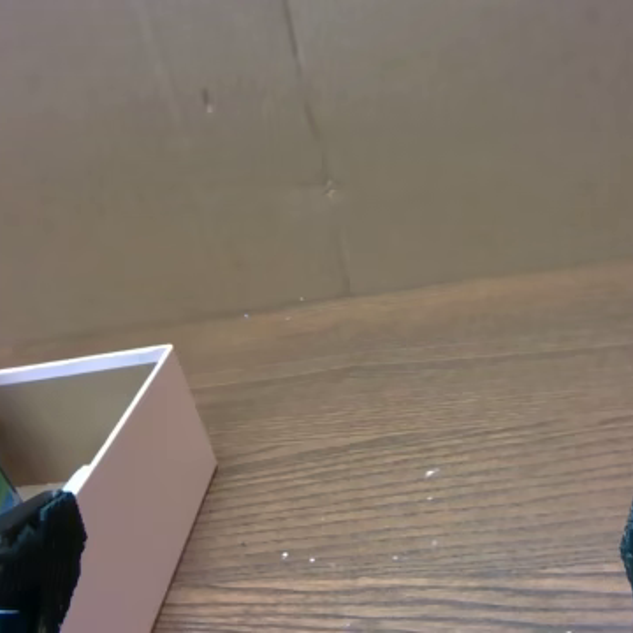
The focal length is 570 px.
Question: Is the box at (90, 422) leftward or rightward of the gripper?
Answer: Left

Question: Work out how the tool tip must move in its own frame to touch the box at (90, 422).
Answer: 0.184 m left, then 0.169 m down, then 0.265 m forward

